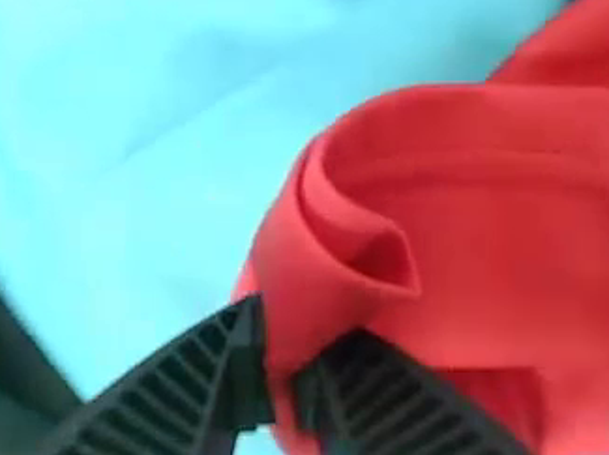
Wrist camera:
<question>Calculate the distance from the point at 295,139 to the point at 178,218. Report lengths in centimeters.</question>
<answer>About 2.8 centimeters</answer>
<question>What is the depth value of the point at 295,139, in centimeters?</question>
<answer>About 16.0 centimeters</answer>
<question>Range to the point at 178,218, in centimeters?</question>
<answer>About 16.6 centimeters</answer>
<question>closest to cam between the point at 152,341 and the point at 368,364?</question>
<answer>The point at 368,364</answer>
<question>So how far is the point at 154,68 from the point at 141,87, in centimeters?</question>
<answer>About 0.4 centimeters</answer>
<question>What's the distance to the point at 154,68 from the camera position, in centimeters?</question>
<answer>About 16.3 centimeters</answer>
<question>the camera and the point at 141,87 less than 10 centimeters apart? Reply YES or NO.</question>
<answer>NO</answer>
<question>How far is the point at 499,0 to the point at 368,364, in centimeters?</question>
<answer>About 8.2 centimeters</answer>
